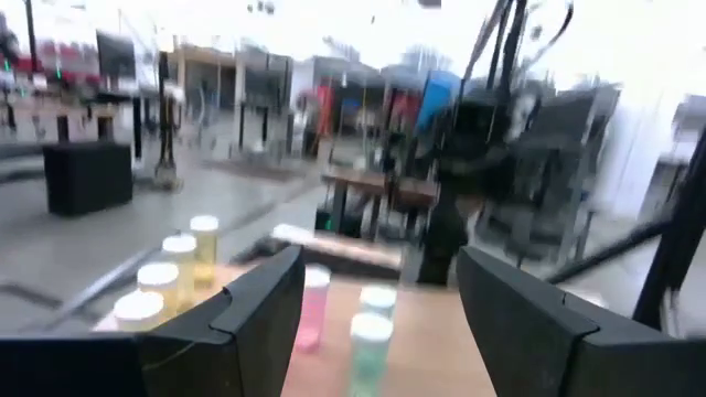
vertical error from the gripper axis to the bottles near (370, 330), wrist view (metres; use signs: + is down) ... 0.095
the bottles near (370, 330) forward distance from tips along the gripper's axis (metres) ... 0.084
